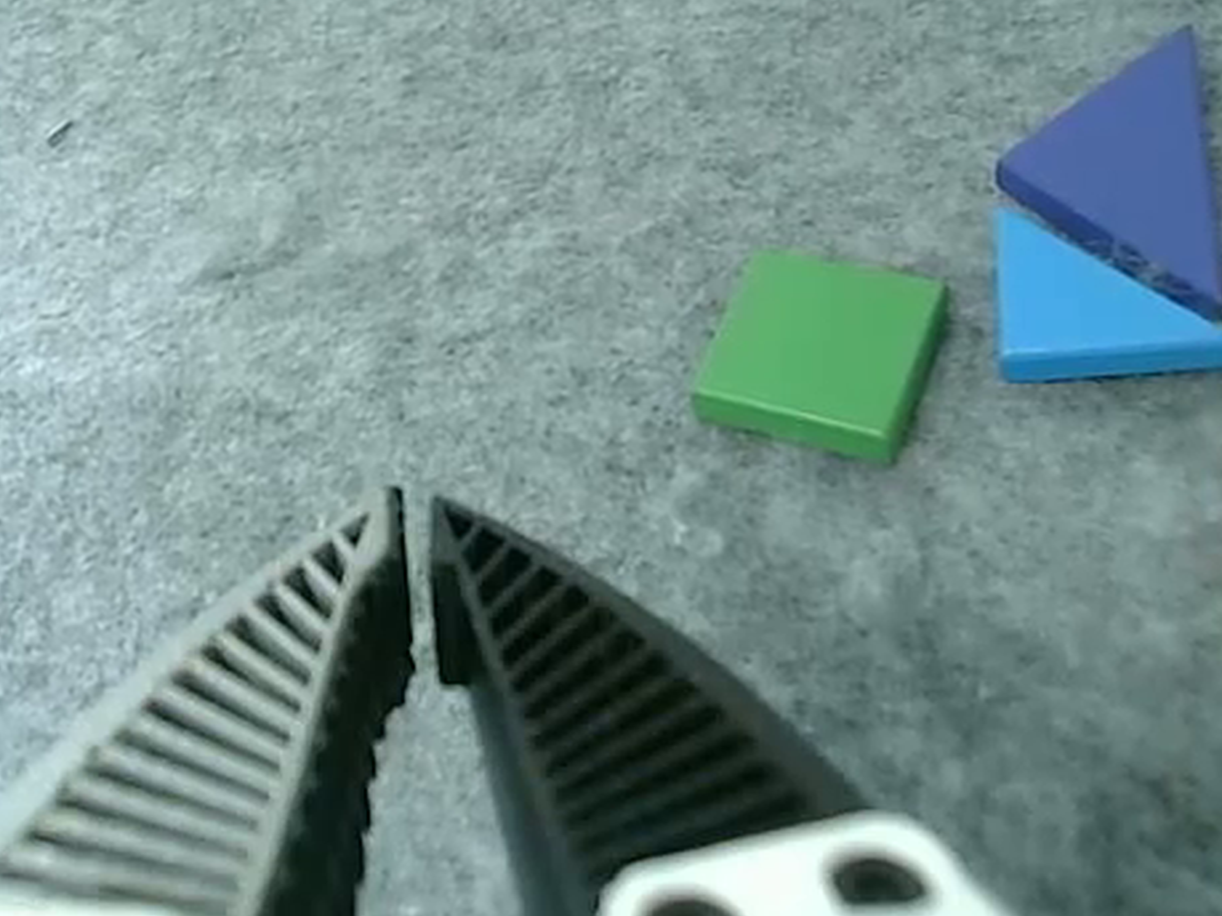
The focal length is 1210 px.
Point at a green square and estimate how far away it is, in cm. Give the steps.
Pixel: (823, 350)
Edges: (720, 326), (927, 376)
Span in the image = √((927 - 720)² + (376 - 326)²) = 213 px
Physical span ≈ 3.5 cm
Depth = focal length × physical span / span in the image = 1210 × 3.5 / 213 = 19.9 cm
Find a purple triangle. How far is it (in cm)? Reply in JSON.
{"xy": [1135, 163], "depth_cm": 21.5}
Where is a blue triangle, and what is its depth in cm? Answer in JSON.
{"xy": [1098, 310], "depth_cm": 20.1}
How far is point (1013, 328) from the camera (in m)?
0.203
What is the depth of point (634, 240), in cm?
24.1
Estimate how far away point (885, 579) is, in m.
0.187
